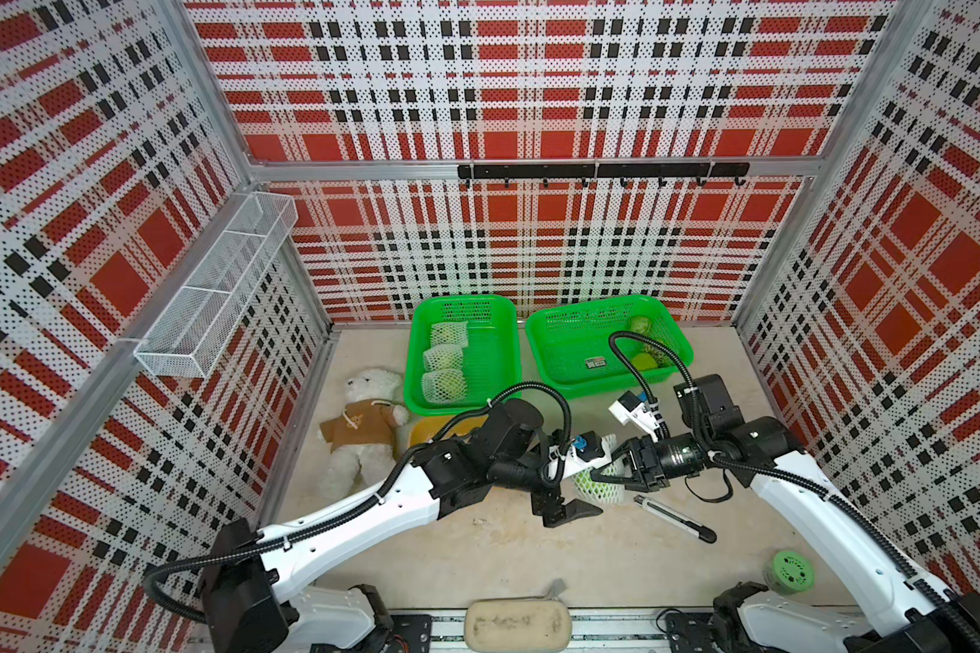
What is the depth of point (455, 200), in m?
0.991
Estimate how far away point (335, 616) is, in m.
0.557
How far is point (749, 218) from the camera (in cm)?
102.5
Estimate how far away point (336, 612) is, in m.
0.561
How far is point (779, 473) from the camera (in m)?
0.493
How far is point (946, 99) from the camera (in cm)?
67.7
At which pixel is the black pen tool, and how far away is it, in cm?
(702, 531), 85.9 cm
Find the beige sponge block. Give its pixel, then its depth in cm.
(497, 625), 72.5 cm
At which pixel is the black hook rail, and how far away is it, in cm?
(545, 171), 89.5 cm
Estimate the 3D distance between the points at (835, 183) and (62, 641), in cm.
147.5
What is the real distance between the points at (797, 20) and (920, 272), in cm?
46.9
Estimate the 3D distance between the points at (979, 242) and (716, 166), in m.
0.432
